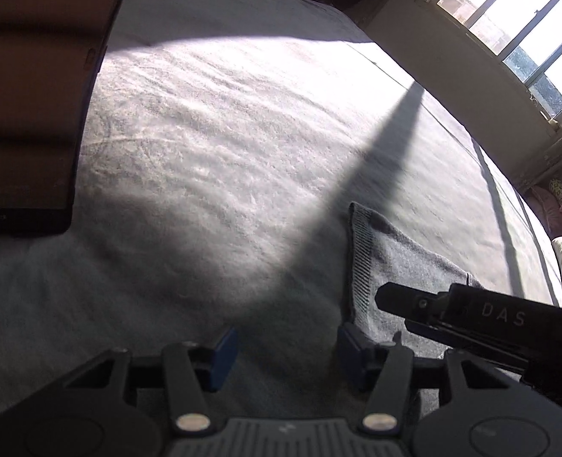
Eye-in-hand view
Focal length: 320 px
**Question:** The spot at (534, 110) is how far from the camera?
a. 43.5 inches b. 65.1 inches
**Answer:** b. 65.1 inches

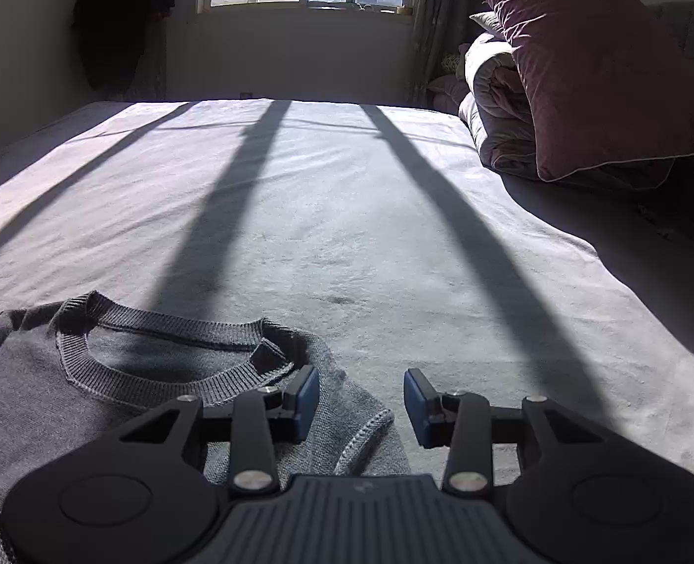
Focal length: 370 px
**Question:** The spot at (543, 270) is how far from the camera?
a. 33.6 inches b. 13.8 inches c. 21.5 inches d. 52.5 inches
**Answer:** b. 13.8 inches

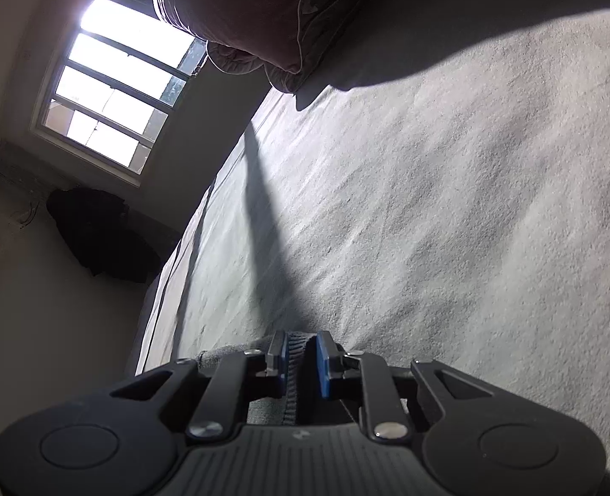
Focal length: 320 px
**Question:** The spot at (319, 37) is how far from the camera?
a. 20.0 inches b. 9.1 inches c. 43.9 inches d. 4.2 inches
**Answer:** a. 20.0 inches

